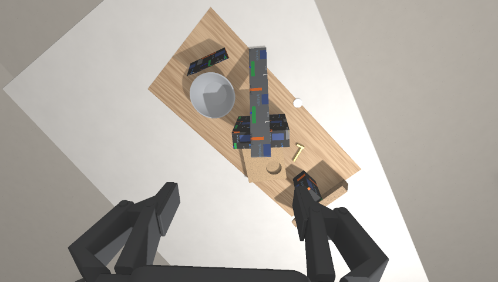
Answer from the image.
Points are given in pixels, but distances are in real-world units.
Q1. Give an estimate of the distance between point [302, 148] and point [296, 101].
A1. ~13 centimetres

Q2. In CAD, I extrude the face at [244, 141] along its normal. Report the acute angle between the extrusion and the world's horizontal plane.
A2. ~90°

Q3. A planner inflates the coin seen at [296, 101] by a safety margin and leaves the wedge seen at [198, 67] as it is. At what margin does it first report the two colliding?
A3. ~19 centimetres

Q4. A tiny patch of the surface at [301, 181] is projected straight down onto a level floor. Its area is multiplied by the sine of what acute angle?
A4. ~0°

